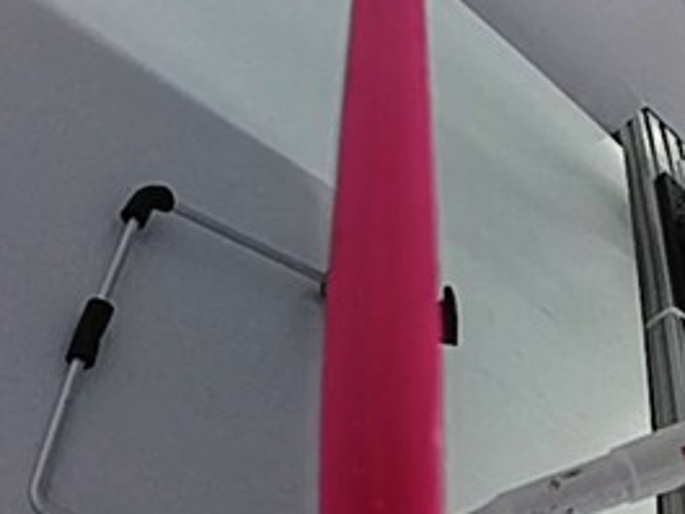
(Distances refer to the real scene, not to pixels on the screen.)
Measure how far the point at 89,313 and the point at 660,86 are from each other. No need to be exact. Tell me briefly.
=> I'd say 68 cm.
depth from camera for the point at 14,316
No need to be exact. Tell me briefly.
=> The point at 14,316 sits about 30 cm away.
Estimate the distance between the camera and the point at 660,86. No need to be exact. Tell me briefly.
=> Around 83 cm.
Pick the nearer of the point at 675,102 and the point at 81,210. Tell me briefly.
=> The point at 81,210 is in front.
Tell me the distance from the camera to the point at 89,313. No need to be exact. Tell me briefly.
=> 32 cm, roughly.
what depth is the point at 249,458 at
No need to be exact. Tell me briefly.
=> 33 cm, roughly.
